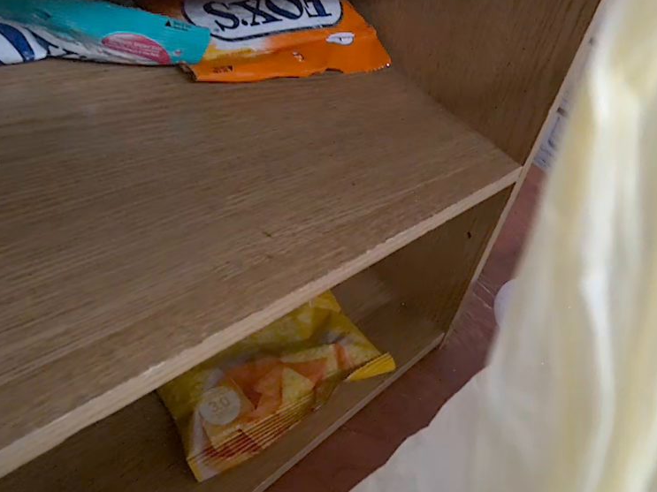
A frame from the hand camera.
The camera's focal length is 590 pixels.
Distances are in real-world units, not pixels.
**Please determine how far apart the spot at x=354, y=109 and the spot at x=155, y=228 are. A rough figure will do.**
150 mm.

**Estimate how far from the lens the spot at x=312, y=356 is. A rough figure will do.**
391 mm.

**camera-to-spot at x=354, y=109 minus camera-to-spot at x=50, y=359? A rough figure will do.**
157 mm.

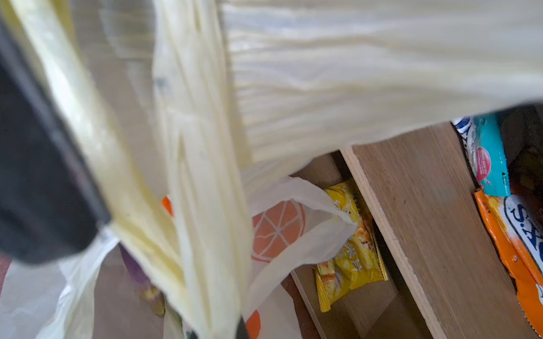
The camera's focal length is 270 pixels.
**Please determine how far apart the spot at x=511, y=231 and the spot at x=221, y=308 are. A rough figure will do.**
345 mm.

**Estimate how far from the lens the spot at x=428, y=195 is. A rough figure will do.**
276 mm.

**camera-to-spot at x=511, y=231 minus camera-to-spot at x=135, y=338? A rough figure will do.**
58 mm.

